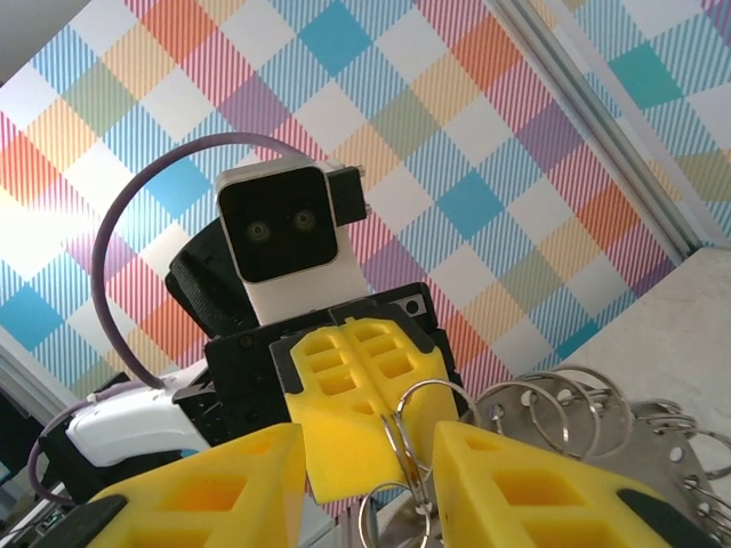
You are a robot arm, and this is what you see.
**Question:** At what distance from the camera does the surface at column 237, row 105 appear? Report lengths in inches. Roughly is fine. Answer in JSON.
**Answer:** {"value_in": 29}

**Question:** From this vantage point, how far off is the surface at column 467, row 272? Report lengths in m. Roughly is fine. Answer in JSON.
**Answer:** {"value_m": 0.78}

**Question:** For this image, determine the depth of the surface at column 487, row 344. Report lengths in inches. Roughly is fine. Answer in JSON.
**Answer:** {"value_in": 32}

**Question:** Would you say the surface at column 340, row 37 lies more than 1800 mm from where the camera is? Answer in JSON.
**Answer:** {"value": false}

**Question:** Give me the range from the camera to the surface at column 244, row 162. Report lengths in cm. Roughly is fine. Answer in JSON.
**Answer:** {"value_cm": 74}

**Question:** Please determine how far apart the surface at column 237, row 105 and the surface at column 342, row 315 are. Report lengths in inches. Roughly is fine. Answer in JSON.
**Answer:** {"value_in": 26}

